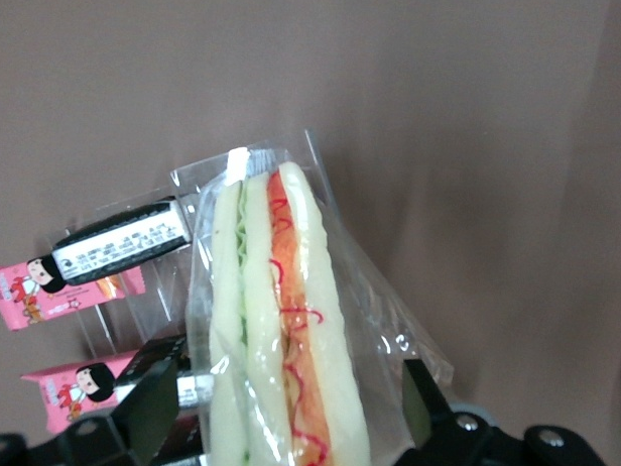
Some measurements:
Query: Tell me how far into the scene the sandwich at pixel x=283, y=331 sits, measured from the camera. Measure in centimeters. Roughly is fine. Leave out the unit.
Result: 14
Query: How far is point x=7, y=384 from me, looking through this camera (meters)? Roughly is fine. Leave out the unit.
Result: 0.38
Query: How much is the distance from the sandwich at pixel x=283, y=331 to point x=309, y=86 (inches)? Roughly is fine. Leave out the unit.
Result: 10
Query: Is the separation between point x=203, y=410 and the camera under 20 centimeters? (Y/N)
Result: Y
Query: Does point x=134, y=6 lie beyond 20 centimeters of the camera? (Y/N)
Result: Y
